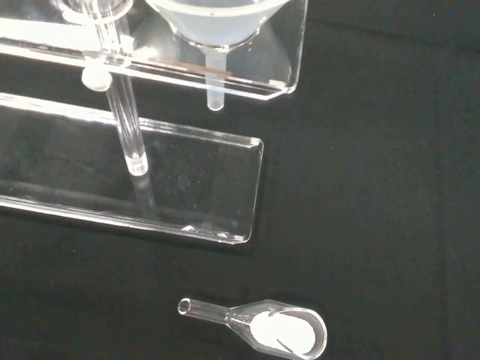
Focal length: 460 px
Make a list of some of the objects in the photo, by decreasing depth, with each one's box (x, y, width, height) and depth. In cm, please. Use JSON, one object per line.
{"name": "clear acrylic stand", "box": [0, 0, 307, 244], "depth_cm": 37.8}
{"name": "clear glass tube", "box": [178, 298, 52, 26], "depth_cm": 33.4}
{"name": "glass weighing funnel", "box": [178, 298, 149, 62], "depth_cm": 32.9}
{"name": "white powder", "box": [250, 311, 66, 43], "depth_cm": 32.8}
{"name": "clear glass tube", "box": [69, 0, 79, 176], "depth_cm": 20.8}
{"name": "clear glass tube", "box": [204, 50, 23, 61], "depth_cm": 20.4}
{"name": "glass weighing funnel", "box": [146, 0, 144, 111], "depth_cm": 17.8}

